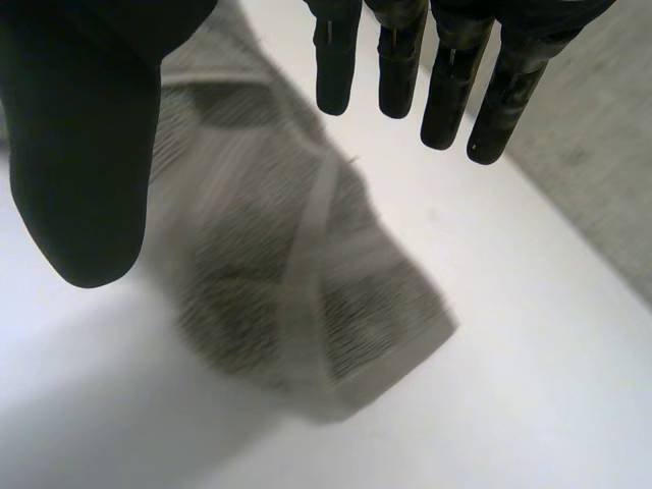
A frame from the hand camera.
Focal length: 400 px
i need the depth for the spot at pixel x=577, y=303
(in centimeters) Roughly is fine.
Approximately 50 cm.
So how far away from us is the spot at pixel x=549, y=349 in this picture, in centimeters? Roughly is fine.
Estimated at 43 cm.
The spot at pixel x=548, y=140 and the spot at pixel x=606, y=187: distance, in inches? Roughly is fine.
Straight line: 4 in.
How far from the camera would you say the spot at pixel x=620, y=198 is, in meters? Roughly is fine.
Around 0.57 m.
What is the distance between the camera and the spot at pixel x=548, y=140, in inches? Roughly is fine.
The depth is 24 in.
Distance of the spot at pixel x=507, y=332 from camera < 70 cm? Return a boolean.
true
